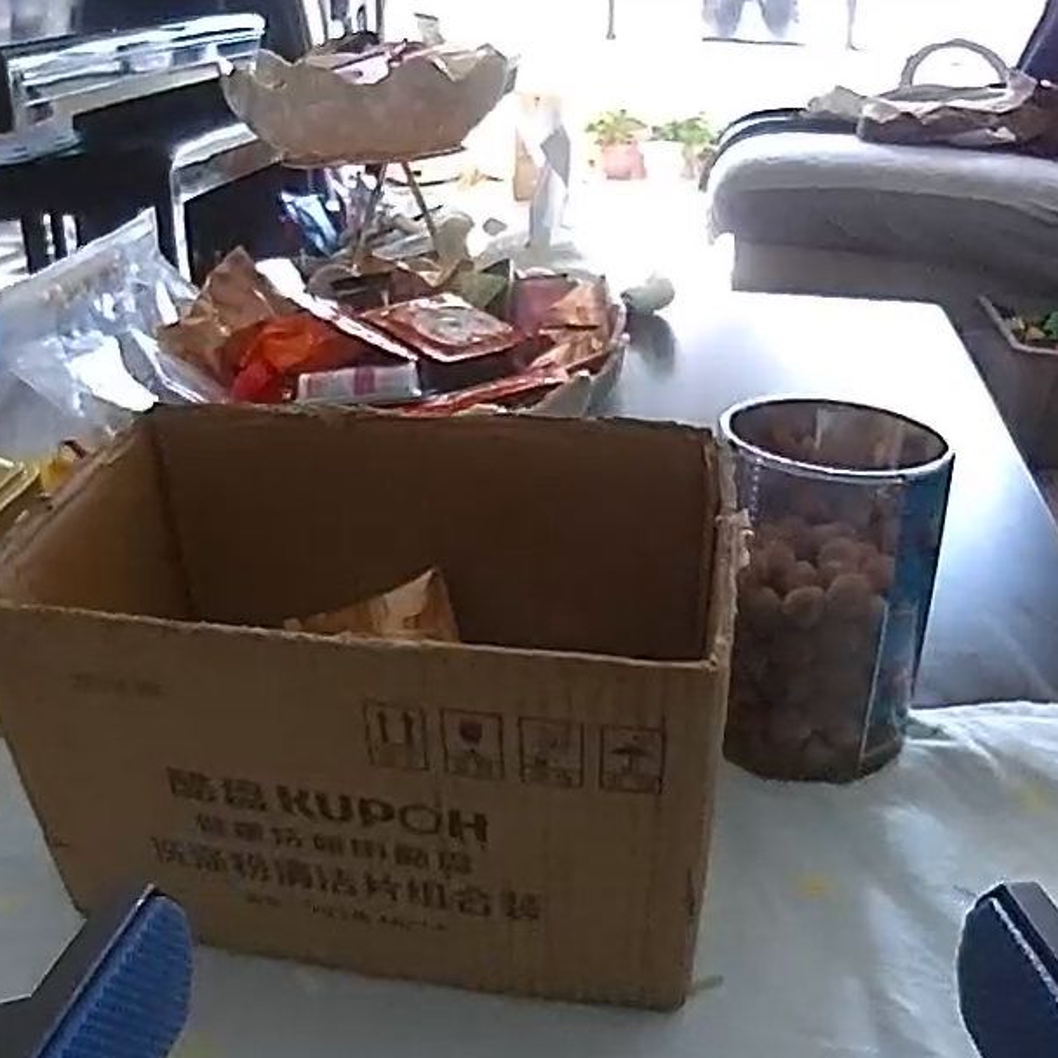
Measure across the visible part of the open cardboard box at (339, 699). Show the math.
True size: about 20.2 cm
Opposite edges: (315, 964), (366, 414)
Size in pixels = sqrt((366 - 315)^2 + (964 - 414)^2) = 552 px
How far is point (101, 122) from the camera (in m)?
1.90
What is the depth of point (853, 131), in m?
1.99
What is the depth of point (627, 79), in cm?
391.7
